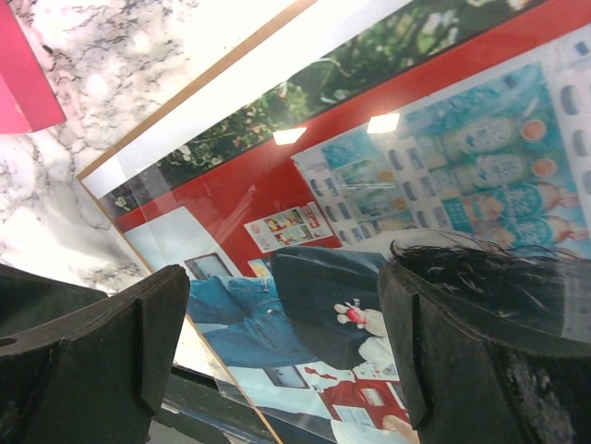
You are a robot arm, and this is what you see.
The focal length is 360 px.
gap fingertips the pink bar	6.0 inches
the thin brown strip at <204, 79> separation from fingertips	3.2 inches
